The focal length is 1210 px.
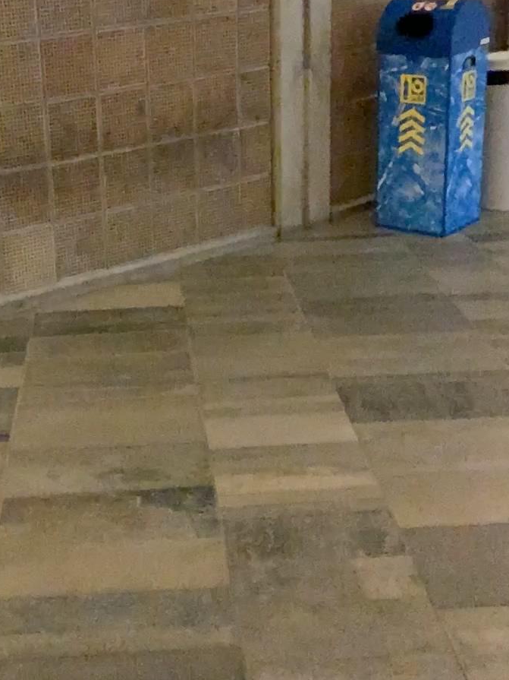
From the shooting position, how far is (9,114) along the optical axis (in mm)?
4588

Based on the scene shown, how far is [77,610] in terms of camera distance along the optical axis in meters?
2.85

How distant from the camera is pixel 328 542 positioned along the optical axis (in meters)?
3.12

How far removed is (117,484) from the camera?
3426mm

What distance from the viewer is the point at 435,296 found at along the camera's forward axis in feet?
15.7

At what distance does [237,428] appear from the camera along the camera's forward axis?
3.75 meters

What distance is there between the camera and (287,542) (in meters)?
3.13

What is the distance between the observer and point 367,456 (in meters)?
3.56

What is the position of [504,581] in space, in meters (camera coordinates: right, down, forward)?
(0.58, 0.57, 2.93)

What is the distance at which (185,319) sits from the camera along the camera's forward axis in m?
4.60
